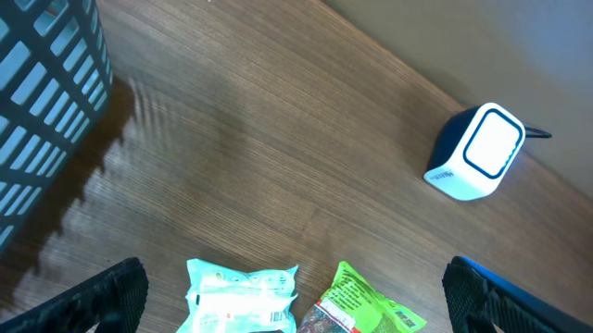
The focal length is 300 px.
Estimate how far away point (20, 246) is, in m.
0.29
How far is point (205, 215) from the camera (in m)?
0.35
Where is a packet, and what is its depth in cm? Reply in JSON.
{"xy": [239, 301], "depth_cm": 31.2}
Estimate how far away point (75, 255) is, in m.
0.30
